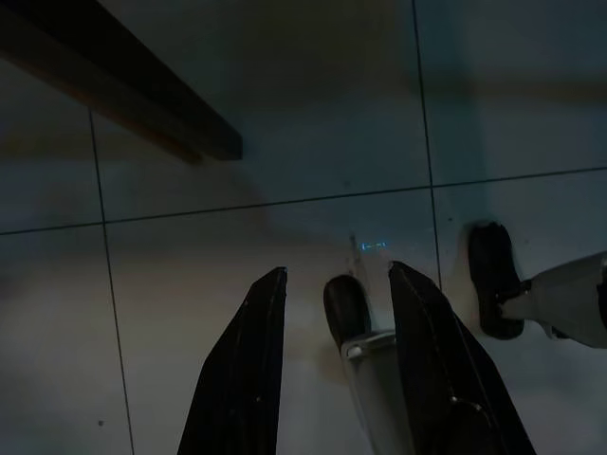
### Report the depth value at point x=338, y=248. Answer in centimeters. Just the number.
64.9

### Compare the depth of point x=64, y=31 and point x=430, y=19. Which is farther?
point x=430, y=19

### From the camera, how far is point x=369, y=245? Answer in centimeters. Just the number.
64.8

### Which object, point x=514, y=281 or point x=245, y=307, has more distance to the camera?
point x=514, y=281

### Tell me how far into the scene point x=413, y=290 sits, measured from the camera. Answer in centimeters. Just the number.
9.1

